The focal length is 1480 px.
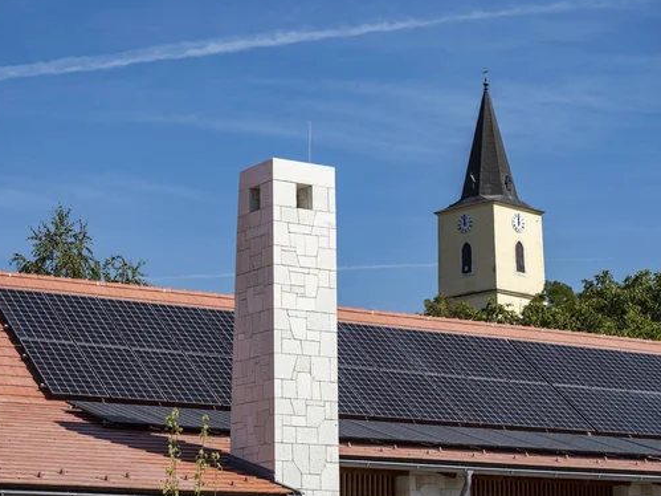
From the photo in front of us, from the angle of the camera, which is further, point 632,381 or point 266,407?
point 632,381

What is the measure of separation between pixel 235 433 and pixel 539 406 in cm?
861

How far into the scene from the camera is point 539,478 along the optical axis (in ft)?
81.0

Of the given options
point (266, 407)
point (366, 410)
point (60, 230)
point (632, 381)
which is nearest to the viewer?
point (266, 407)

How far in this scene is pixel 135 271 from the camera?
171 feet

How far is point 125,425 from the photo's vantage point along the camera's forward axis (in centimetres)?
2149

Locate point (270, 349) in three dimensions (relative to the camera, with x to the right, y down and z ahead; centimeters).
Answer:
(-84, 142, 2069)

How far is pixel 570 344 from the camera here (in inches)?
1272

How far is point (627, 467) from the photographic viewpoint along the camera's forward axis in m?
25.4

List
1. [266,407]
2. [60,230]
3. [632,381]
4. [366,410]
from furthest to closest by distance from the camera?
[60,230]
[632,381]
[366,410]
[266,407]

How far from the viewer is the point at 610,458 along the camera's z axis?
25.8 m

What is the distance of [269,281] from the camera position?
20.9m

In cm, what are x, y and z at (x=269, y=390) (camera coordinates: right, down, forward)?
(-85, 199, 2060)

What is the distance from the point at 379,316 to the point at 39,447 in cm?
1122

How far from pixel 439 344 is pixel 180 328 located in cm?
581

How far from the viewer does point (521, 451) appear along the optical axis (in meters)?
24.7

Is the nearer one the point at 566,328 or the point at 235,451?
the point at 235,451

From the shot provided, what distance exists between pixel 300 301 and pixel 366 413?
4617 millimetres

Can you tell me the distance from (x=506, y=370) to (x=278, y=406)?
977 cm

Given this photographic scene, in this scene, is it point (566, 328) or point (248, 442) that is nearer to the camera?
point (248, 442)

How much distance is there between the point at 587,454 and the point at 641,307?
3634 centimetres

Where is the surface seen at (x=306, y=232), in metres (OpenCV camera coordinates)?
(-0.35, -0.22, 21.42)

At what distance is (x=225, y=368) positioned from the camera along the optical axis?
25.1 m
